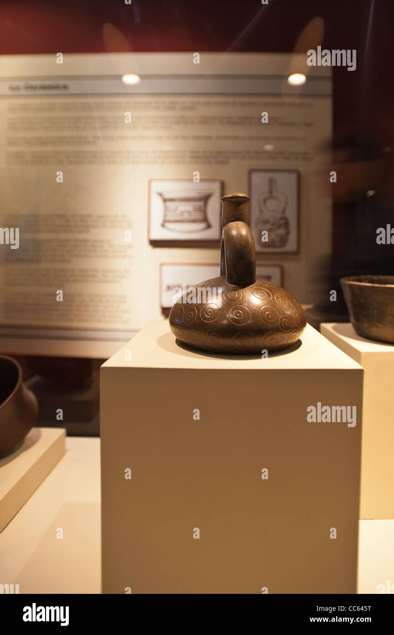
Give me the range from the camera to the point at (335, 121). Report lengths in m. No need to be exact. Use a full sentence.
In this image, the depth of the point at (335, 121) is roughly 1.24 m.
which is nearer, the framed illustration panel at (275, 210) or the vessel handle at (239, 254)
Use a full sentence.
The framed illustration panel at (275, 210) and the vessel handle at (239, 254) differ in depth, and the closer of them is the vessel handle.
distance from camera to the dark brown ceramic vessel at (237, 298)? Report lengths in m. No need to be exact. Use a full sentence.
The dark brown ceramic vessel at (237, 298) appears at a camera distance of 0.82 m.
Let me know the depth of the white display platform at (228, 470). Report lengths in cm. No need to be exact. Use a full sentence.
The depth of the white display platform at (228, 470) is 78 cm.
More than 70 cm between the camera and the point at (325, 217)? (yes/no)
Yes
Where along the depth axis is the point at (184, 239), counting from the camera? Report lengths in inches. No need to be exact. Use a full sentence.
In camera coordinates, the point at (184, 239) has a depth of 51 in.
